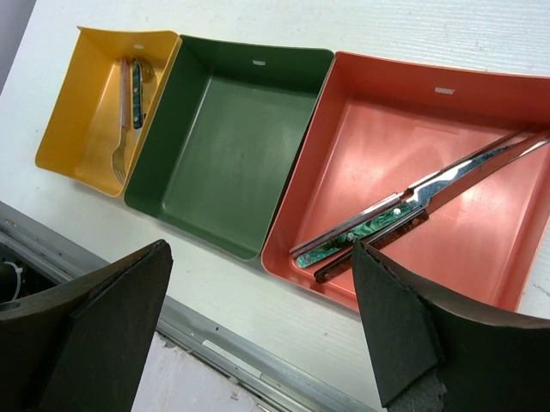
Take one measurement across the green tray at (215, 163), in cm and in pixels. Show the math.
Physical size ≈ 21.1 cm
Edge pixels: (189, 232), (258, 45)
Size in pixels = √((258 − 189)² + (232 − 45)²) = 199 px
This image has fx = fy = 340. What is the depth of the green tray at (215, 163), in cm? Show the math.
Depth = focal length × physical size / size in pixels = 340 × 21.1 / 199 = 36.1 cm
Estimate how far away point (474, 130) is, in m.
0.290
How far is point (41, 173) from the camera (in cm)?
53.5
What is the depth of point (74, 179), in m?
0.499
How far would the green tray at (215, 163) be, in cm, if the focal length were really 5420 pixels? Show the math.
Depth = focal length × physical size / size in pixels = 5420 × 21.1 / 199 = 574.7 cm
